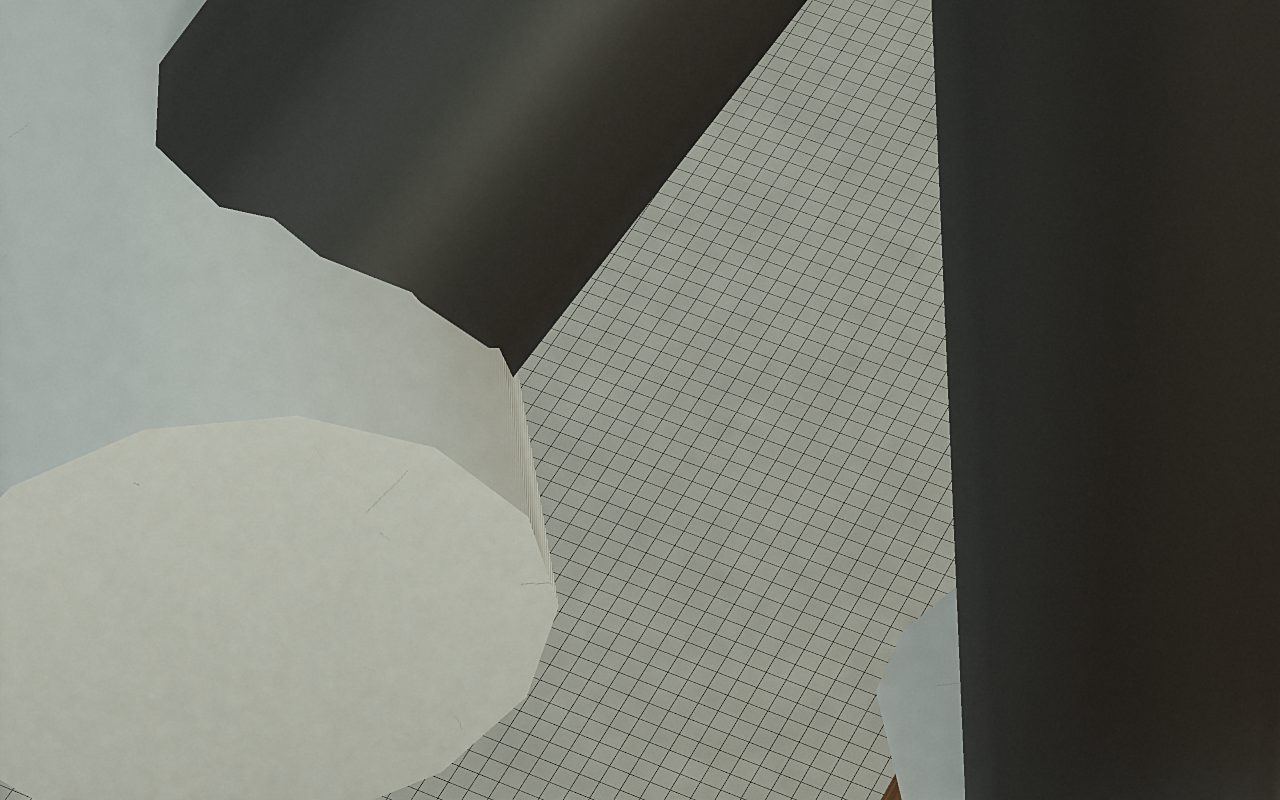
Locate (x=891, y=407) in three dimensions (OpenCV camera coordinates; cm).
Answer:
(12.8, 0.4, 203.5)

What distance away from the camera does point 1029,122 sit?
27.66 inches

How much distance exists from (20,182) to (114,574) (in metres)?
0.07

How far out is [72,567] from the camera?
1.922ft

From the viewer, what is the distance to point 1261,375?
2.468 feet

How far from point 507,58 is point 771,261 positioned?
1517 millimetres

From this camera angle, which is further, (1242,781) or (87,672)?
(1242,781)

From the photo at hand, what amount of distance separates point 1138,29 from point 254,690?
19.0cm

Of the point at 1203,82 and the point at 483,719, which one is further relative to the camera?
the point at 1203,82

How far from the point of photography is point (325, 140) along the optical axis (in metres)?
0.59

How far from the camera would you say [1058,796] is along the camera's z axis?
84.5 cm

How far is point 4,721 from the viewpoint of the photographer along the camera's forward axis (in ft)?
2.00

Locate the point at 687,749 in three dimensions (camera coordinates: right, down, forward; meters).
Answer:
(0.022, 0.164, 1.883)

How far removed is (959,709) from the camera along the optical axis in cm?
90.3

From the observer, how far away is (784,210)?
213.1 centimetres

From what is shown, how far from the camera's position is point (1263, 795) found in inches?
33.70

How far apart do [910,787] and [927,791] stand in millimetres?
11

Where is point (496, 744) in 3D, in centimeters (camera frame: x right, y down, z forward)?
(-6.7, 16.2, 188.4)

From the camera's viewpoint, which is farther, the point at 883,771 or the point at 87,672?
the point at 883,771

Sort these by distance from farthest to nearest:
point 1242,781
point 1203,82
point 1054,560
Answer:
point 1242,781, point 1054,560, point 1203,82

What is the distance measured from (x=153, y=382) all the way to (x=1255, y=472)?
0.900 feet

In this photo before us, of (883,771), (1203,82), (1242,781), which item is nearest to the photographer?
(1203,82)

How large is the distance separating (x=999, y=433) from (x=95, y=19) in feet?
0.73
